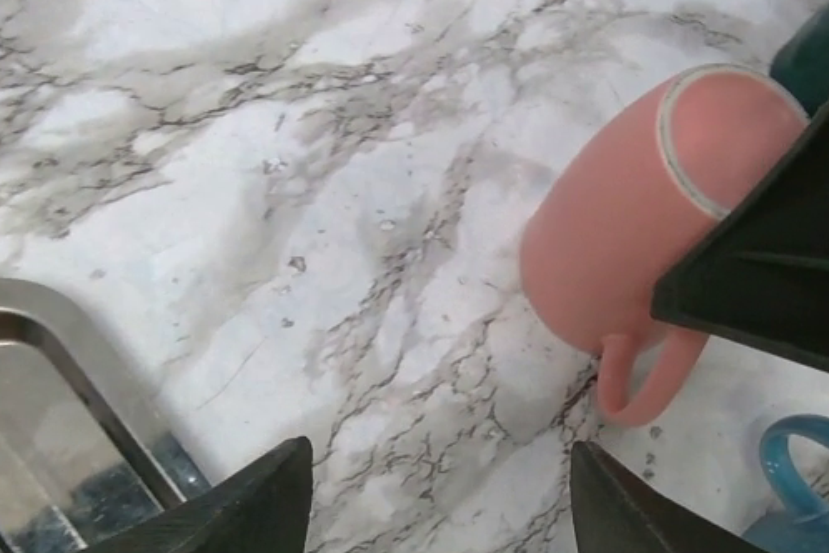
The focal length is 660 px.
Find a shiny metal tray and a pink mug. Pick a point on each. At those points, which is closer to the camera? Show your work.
Shiny metal tray: pixel (55, 455), depth ≈ 23.0 cm
Pink mug: pixel (676, 160), depth ≈ 19.5 cm
Comparison: 19.5 < 23.0
Closer: pink mug
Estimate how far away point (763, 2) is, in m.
0.355
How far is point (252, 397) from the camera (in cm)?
25.0
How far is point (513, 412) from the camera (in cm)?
27.1
